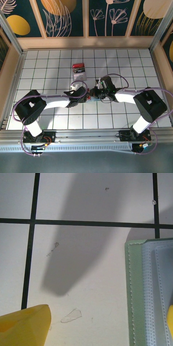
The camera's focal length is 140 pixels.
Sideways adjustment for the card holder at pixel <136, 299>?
2.1 cm to the right.

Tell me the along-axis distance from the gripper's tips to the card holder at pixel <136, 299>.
Approximately 1.4 cm.

